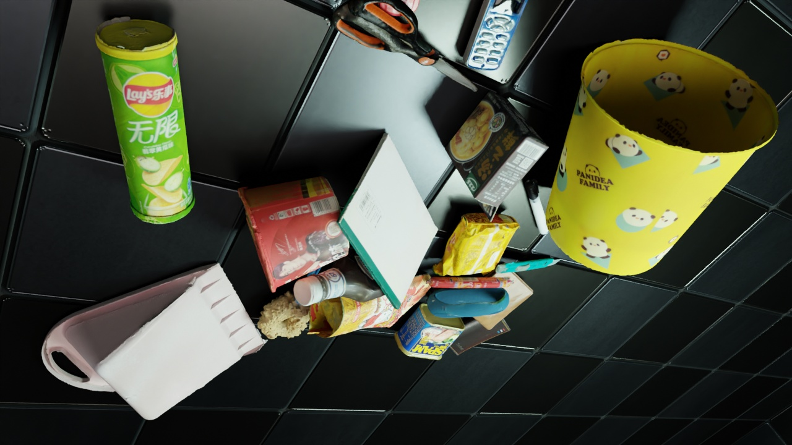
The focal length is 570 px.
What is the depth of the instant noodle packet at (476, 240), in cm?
91.5
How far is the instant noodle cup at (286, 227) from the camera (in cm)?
72.1
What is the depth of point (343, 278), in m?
0.779
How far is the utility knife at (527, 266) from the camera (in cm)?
99.8
